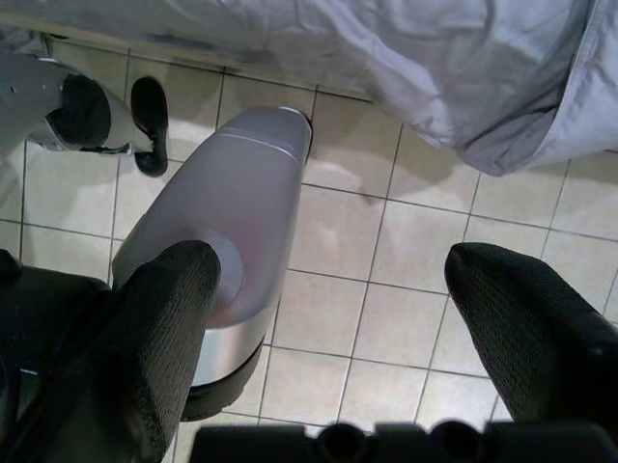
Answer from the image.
<question>Determine the distance from the tiled floor at x=415, y=251 to pixel x=547, y=63. (Unit: centimetres) No need to be exact. Return JSON.</question>
<answer>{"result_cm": 48}</answer>
<question>Please compare pixel x=547, y=63 and pixel x=342, y=257 and say which is nearer to the camera. Return JSON.</question>
<answer>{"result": "pixel x=547, y=63"}</answer>
<question>Please tell me the depth of the tiled floor at x=415, y=251 as seen from the camera. (Unit: centimetres) No need to be exact. Return JSON.</question>
<answer>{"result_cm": 80}</answer>
<question>For this image, determine the depth of pixel x=304, y=144. (Unit: centimetres) No need to be exact. Return JSON.</question>
<answer>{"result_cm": 33}</answer>
